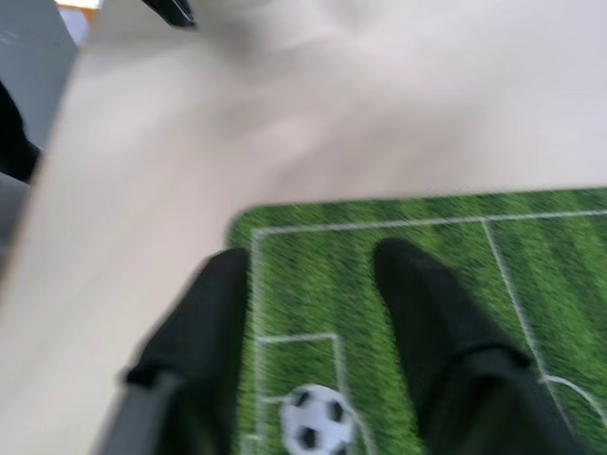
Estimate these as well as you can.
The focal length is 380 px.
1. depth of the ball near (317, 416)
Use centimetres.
Roughly 13 centimetres
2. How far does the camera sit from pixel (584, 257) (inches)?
Roughly 7 inches
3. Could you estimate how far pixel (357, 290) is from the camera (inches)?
Roughly 6 inches
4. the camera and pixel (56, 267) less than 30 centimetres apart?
Yes
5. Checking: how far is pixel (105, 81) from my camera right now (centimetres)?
Roughly 21 centimetres
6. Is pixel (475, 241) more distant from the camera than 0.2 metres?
No
